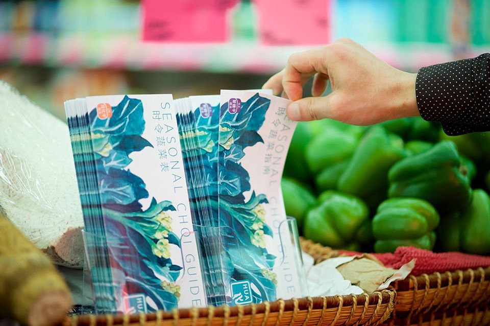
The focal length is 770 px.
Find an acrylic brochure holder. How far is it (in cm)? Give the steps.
Position in the image: (140, 302)
Opposite edges: (85, 281), (299, 247)
Span in pixels = √((299 - 85)² + (281 - 247)²) = 217 px
Actual span ≈ 19.2 cm
Distance from the camera = focal length · actual span / span in pixels = 770 · 19.2 / 217 = 68.1 cm
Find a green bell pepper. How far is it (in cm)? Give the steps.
Position in the image: (433, 178)
Opposite edges: (389, 172), (468, 182)
Span in pixels = √((468 - 389)² + (182 - 172)²) = 80 px
Actual span ≈ 10.0 cm
Distance from the camera = focal length · actual span / span in pixels = 770 · 10.0 / 80 = 96.2 cm
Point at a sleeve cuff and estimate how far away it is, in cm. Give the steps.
Position in the image: (445, 92)
Opposite edges: (438, 120), (452, 62)
Span in pixels = √((452 - 438)² + (120 - 62)²) = 60 px
Actual span ≈ 6.2 cm
Distance from the camera = focal length · actual span / span in pixels = 770 · 6.2 / 60 = 79.6 cm
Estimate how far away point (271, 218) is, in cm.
78.9
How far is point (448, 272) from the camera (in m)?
0.811
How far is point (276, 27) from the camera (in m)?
1.230
